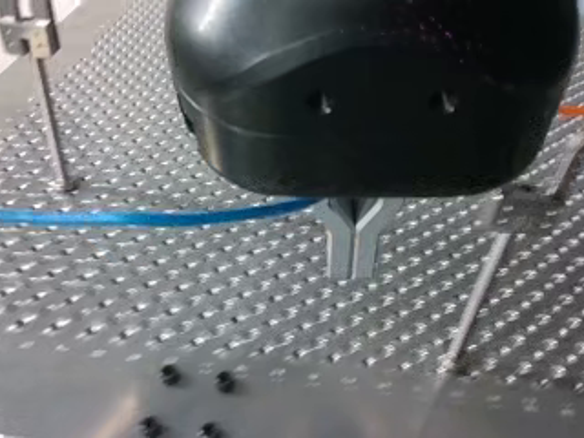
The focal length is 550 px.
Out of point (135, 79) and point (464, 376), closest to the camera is point (464, 376).
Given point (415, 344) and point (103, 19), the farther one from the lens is point (103, 19).
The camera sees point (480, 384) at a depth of 0.309 metres.
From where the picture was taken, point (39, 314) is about 0.329 metres away.
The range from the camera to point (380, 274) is 0.371 metres.
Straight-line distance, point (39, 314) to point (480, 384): 0.257 metres.
